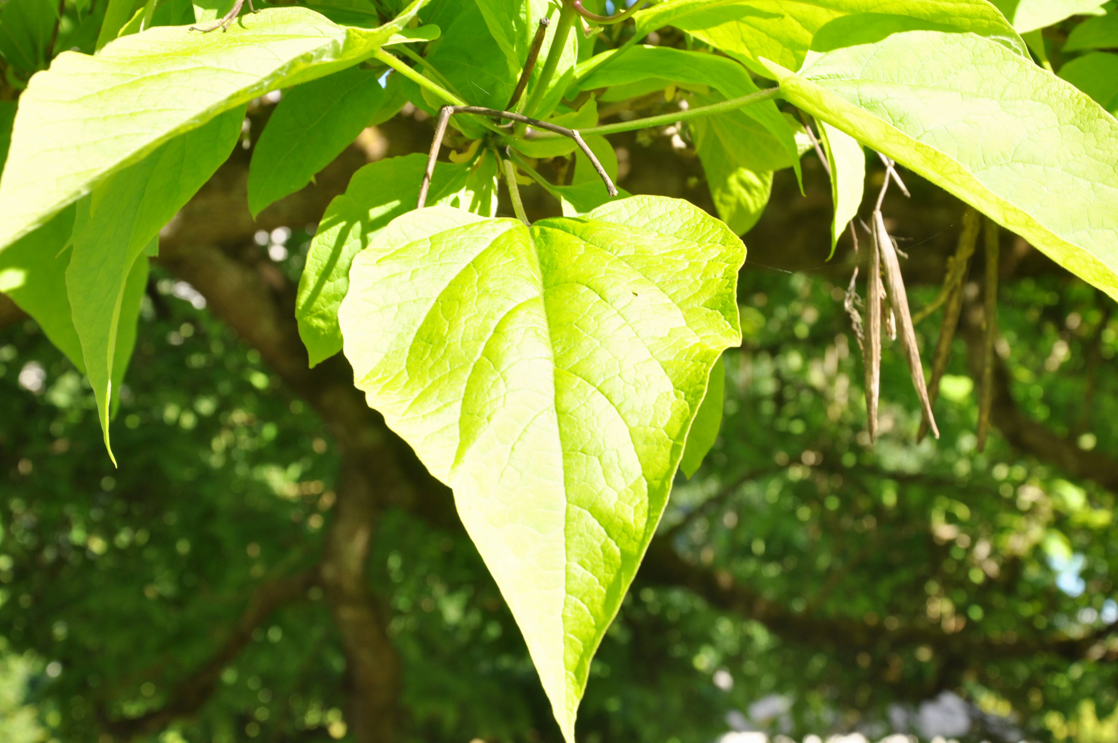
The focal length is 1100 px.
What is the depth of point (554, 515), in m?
0.301
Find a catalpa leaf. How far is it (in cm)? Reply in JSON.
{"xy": [128, 242], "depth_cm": 38.1}
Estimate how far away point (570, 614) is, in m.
0.290
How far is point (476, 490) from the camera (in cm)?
30.1
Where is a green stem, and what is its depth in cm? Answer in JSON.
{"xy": [677, 114], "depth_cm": 39.9}
